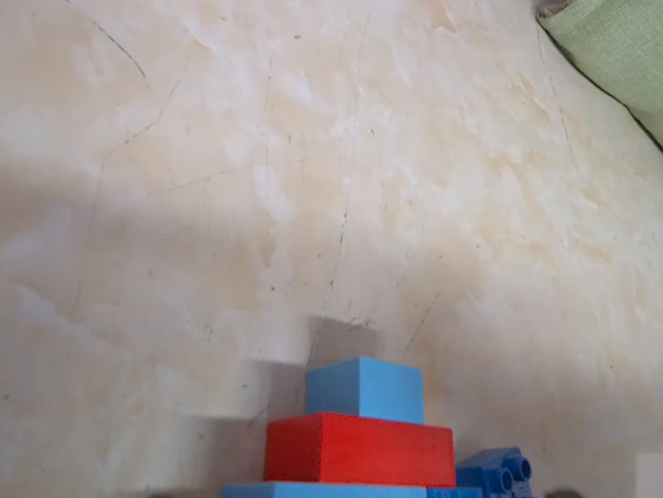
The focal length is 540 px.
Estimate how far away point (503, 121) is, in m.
0.391
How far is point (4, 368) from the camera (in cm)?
14.3
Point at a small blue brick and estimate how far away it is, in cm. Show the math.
Location: (371, 388)
Opposite edges: (305, 382), (422, 393)
Span in pixels = √((422 - 305)² + (393 - 382)²) = 118 px
Actual span ≈ 4.4 cm
Depth = focal length × actual span / span in pixels = 540 × 4.4 / 118 = 20.1 cm
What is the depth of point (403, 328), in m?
0.252
